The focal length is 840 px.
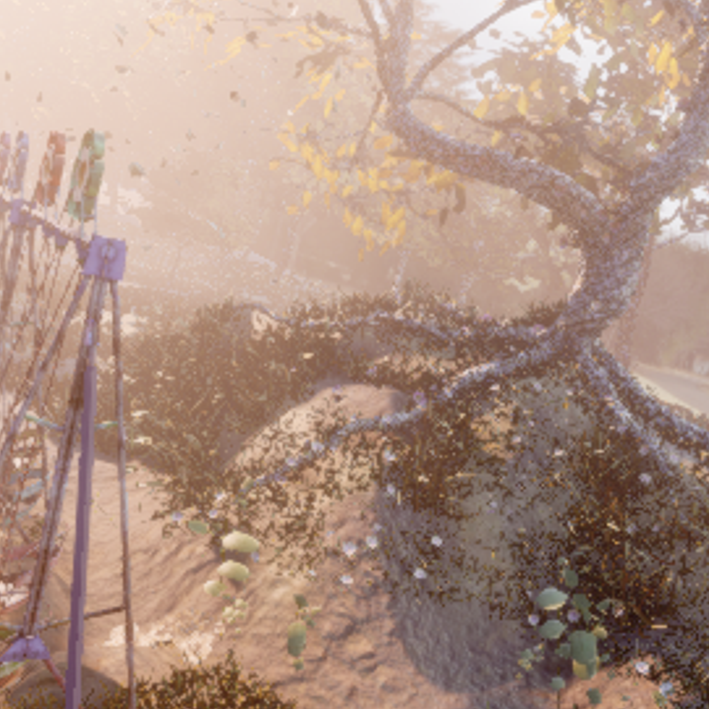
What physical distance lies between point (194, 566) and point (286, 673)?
3086 millimetres

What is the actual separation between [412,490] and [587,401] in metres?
5.97

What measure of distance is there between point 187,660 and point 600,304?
48.4 ft

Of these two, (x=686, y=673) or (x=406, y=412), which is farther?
(x=406, y=412)

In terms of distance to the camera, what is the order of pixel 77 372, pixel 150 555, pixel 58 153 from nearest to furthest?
1. pixel 77 372
2. pixel 58 153
3. pixel 150 555

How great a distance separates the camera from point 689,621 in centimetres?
1561

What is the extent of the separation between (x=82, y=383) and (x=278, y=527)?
26.5ft

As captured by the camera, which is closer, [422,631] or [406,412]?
[422,631]

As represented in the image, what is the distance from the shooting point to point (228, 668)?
44.4 ft

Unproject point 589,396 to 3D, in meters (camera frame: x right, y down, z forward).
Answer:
(6.12, 1.05, 21.10)

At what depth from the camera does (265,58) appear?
7269 centimetres

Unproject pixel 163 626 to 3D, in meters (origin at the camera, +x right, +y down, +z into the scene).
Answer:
(-3.27, 4.75, 15.30)

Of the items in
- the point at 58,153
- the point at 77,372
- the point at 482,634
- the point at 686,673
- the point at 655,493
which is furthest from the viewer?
the point at 655,493

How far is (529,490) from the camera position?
1864cm

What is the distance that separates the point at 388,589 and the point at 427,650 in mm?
1335

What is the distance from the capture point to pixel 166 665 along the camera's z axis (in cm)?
1388

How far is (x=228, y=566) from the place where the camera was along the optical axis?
13.9 m

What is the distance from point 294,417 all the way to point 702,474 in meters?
9.95

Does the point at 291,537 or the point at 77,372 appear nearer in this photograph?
the point at 77,372

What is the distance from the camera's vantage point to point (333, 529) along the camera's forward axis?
16829 millimetres

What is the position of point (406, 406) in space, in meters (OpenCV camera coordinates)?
(1.38, 1.25, 20.51)

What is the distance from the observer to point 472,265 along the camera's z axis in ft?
192

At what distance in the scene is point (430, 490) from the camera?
17.6 m
